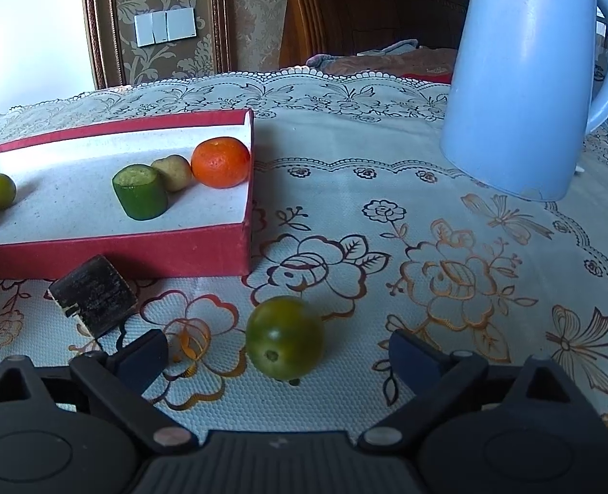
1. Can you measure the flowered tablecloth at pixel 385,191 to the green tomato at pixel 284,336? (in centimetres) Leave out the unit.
16.5
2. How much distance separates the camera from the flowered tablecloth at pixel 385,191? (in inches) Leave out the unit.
10.3
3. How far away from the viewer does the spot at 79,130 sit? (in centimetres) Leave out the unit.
29.5
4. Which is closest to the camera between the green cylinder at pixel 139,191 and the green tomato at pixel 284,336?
green tomato
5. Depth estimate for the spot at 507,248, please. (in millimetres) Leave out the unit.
213
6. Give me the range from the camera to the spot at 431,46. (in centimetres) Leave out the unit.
154.7
